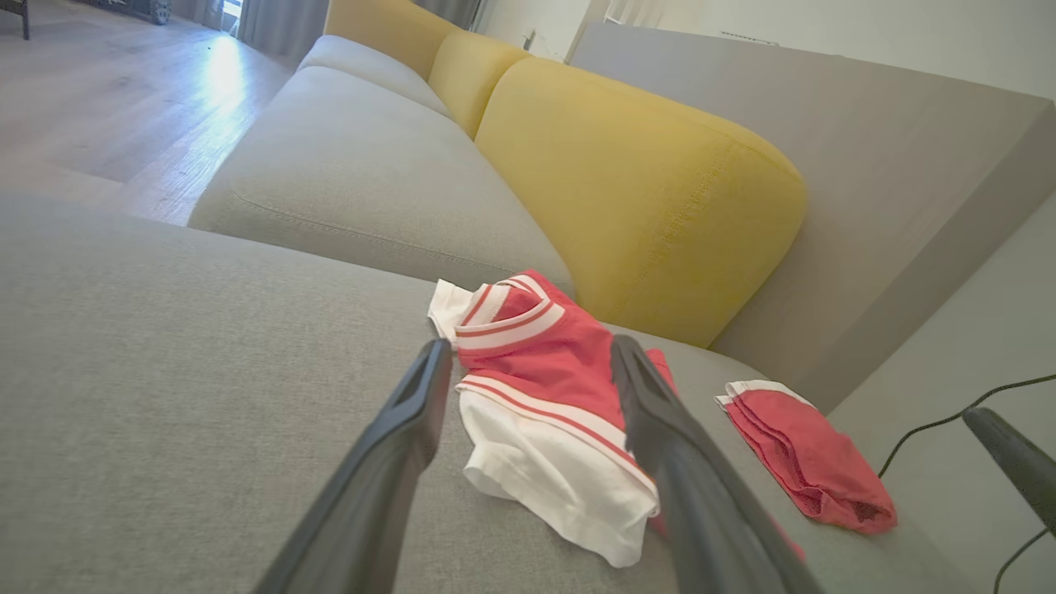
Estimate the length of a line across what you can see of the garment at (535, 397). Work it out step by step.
True size ~ 18.2 cm
Opposite edges: (502, 281), (578, 545)
Apparent size = sqrt((578 - 502)**2 + (545 - 281)**2) = 275 px
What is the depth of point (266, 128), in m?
0.63
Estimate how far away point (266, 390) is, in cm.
21.8
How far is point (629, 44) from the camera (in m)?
1.33
